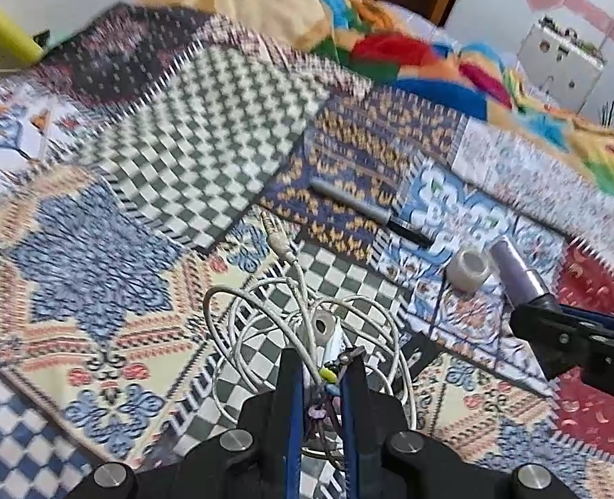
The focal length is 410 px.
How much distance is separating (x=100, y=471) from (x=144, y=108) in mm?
436

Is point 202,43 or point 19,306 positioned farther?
point 202,43

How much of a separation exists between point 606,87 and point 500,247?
2.144m

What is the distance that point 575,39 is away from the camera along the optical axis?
4.341ft

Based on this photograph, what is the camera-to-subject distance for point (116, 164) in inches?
13.76

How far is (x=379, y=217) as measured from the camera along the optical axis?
387mm

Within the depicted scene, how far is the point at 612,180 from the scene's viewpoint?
1.573 ft

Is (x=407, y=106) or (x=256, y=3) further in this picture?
(x=256, y=3)

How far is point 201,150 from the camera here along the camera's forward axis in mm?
398

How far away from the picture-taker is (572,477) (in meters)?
0.247

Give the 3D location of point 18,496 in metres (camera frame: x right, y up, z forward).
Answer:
(-0.173, -0.143, 0.163)

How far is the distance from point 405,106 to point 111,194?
36.0cm

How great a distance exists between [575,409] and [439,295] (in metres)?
0.173

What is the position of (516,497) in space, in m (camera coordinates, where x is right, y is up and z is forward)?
(0.038, -0.046, 0.058)

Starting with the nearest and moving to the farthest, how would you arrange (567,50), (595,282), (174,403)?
(174,403) < (595,282) < (567,50)

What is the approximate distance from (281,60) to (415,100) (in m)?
0.179

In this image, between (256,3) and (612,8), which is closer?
(256,3)

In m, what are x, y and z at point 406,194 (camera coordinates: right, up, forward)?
(0.102, 0.057, 0.411)

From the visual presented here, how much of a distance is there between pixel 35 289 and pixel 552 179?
0.544 meters

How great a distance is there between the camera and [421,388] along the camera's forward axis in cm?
28.3

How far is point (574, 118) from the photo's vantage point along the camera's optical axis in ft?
2.801

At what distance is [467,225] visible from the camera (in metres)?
0.419

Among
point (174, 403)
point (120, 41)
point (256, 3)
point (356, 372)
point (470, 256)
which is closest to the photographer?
point (356, 372)
